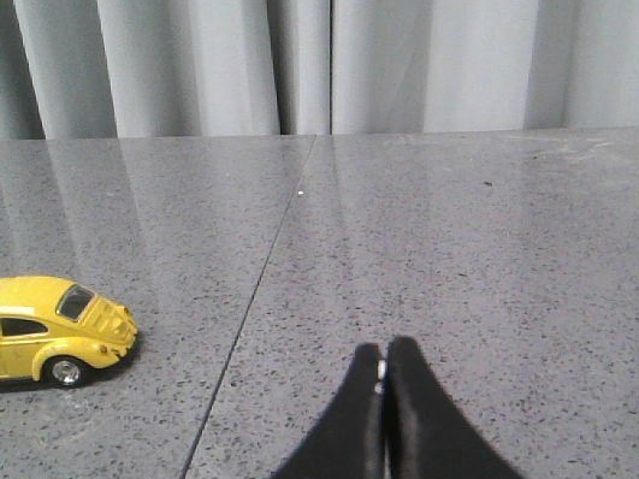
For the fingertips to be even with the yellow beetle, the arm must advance 13.0 cm.
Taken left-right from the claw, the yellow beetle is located 14.5 cm left.
